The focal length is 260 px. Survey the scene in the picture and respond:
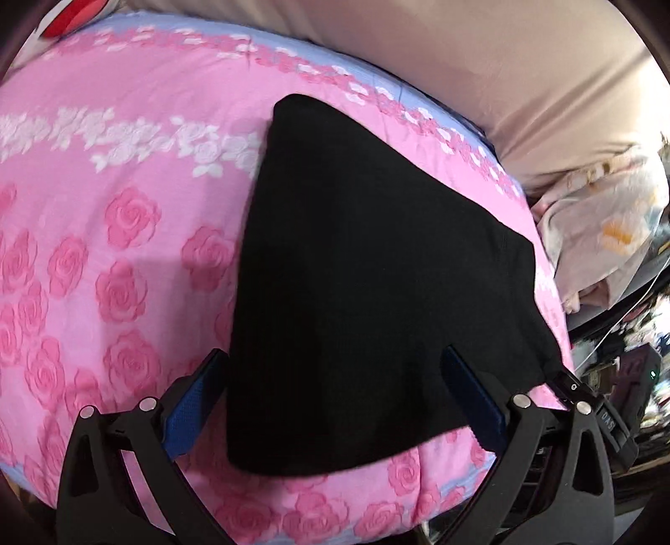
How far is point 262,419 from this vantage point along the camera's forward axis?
0.10 m

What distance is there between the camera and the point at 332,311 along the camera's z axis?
0.13 metres

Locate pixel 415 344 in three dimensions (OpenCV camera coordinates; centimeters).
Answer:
(4.8, 4.2, 14.3)

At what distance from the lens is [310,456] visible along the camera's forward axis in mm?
97

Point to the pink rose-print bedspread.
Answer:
(104,234)

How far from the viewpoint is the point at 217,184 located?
139mm

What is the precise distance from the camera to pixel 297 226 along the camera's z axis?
5.64 inches

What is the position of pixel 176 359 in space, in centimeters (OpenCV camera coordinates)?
(-6.8, 3.7, 9.2)

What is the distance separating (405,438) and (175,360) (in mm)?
123

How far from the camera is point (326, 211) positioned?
0.504 feet

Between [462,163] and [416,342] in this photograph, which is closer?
[416,342]

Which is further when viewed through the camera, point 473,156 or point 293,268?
point 473,156

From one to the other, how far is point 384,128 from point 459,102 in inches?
11.60

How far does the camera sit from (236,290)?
0.12 metres

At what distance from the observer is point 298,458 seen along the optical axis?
0.09 m

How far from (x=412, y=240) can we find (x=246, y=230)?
109 millimetres

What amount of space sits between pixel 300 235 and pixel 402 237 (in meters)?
0.07

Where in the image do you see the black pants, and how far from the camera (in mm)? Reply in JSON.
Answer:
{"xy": [360, 293], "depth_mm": 141}

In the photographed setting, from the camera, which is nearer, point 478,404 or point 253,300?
point 478,404

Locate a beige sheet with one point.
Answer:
(502, 75)
